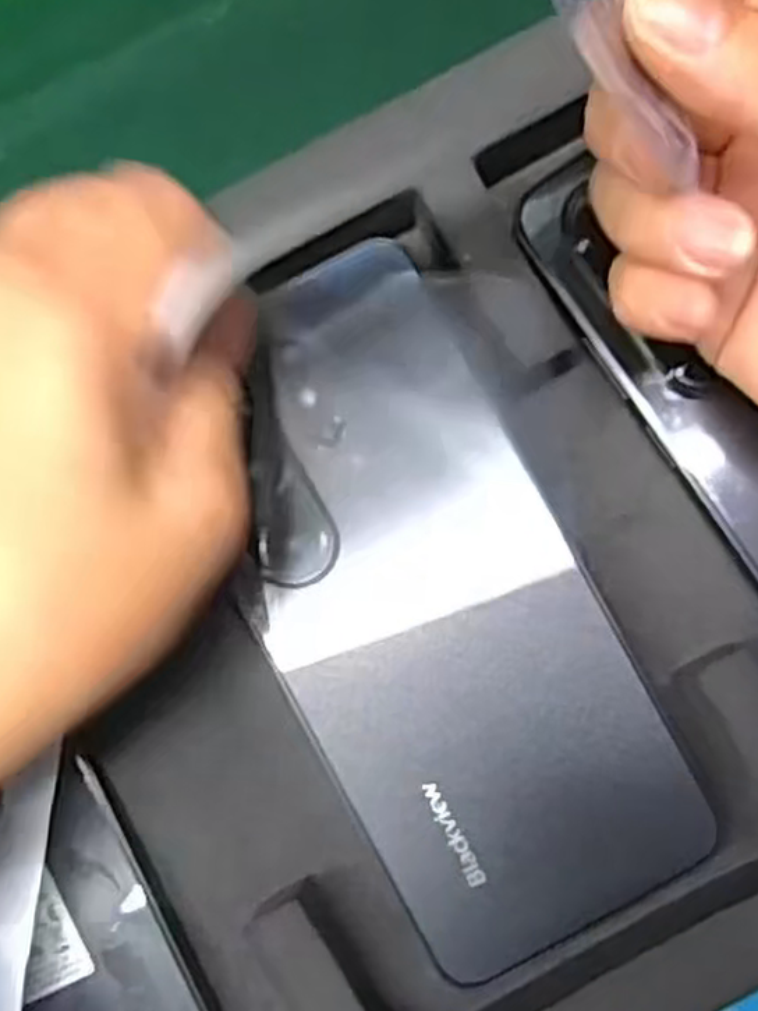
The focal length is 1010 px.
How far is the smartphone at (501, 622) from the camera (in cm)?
24.3
